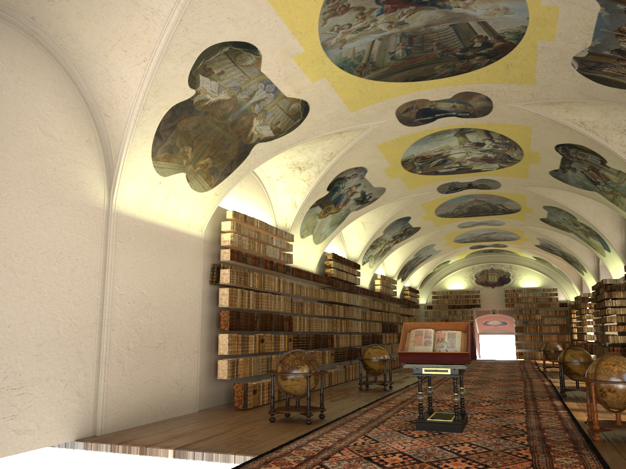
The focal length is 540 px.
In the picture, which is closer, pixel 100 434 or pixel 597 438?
pixel 597 438

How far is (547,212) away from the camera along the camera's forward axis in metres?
23.3

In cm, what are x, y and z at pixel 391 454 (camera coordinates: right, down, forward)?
(114, 304, 788)

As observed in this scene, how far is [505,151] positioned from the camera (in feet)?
55.2

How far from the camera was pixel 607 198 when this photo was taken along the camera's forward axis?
17140 mm

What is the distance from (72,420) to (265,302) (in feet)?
21.5

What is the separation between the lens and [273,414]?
10.9 meters

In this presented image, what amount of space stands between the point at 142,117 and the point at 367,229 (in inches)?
593

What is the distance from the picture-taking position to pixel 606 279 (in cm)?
2075

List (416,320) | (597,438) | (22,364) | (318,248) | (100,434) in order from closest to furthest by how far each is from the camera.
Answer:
(22,364) < (597,438) < (100,434) < (318,248) < (416,320)

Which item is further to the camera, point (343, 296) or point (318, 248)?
point (343, 296)

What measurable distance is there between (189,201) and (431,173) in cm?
1016

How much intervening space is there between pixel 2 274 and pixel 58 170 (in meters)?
2.03

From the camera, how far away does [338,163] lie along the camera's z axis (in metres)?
16.0

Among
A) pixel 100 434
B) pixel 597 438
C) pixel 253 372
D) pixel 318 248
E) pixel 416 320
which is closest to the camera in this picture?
pixel 597 438

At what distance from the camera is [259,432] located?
32.0 ft

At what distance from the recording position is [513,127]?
1476cm

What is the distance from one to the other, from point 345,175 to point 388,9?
25.1ft

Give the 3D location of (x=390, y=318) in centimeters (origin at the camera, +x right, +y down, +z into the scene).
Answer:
(425, 399, 2957)

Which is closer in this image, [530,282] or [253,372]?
[253,372]

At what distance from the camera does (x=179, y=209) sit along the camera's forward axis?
472 inches

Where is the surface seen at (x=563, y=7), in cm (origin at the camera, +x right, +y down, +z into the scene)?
(413, -394, 895)

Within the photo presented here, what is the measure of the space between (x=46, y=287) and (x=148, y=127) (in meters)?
3.41
